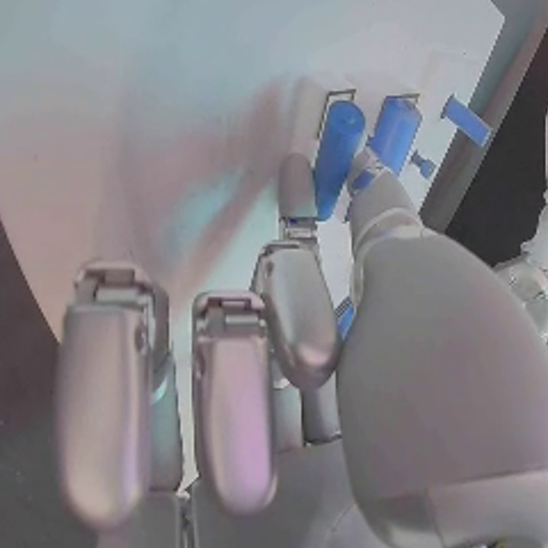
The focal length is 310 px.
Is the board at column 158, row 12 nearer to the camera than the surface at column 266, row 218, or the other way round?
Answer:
the board at column 158, row 12
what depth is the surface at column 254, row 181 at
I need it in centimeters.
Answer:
~13.3 cm
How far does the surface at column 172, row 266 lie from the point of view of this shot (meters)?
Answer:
~0.128 m
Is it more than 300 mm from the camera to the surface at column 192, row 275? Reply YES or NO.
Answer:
NO
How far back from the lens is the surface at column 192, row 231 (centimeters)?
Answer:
~12.6 cm
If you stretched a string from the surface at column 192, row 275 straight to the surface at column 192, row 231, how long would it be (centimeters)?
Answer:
~2.0 cm
